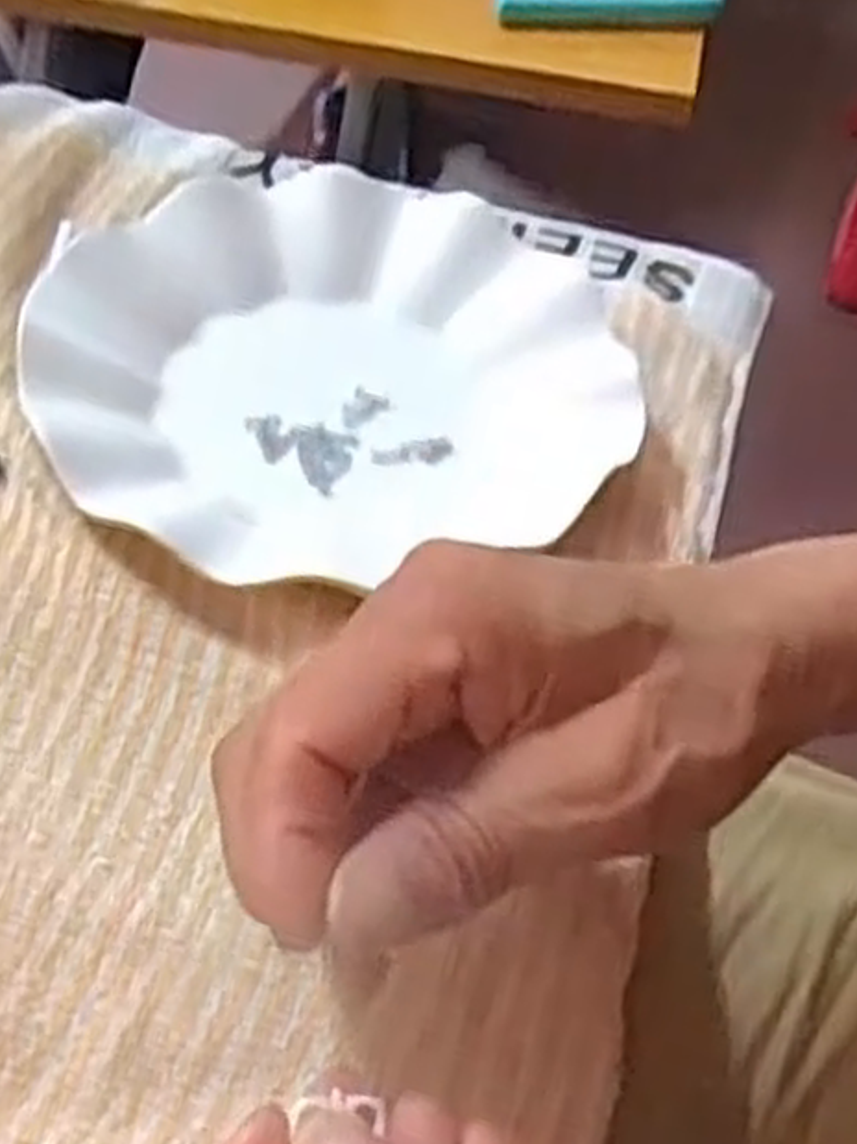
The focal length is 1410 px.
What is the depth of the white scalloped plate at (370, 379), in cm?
45.7
